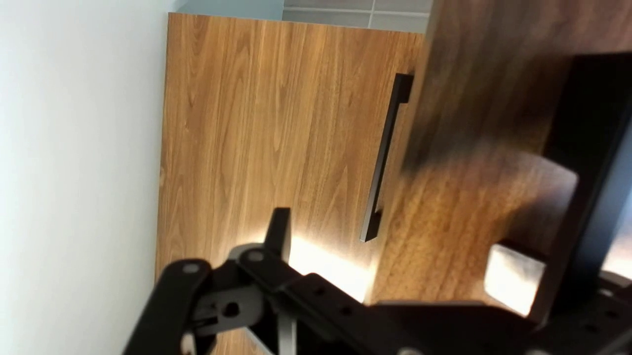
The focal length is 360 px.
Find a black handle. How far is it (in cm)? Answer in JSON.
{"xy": [402, 84], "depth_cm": 42.6}
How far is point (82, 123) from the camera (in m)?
0.632
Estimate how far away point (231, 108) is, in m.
0.649
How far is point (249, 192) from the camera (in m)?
0.646
